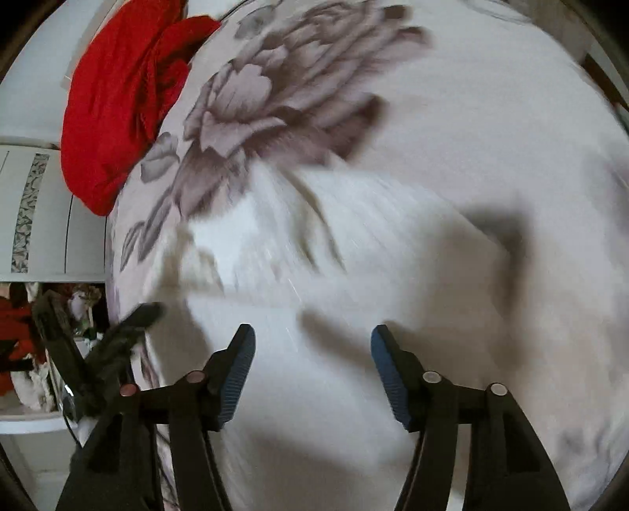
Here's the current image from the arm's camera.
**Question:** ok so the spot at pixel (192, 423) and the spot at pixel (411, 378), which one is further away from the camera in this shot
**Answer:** spot at pixel (411, 378)

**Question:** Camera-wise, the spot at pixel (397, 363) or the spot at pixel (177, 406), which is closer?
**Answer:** spot at pixel (177, 406)

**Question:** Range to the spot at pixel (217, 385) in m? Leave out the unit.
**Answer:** 0.075

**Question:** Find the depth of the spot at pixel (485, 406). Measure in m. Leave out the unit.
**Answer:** 0.058

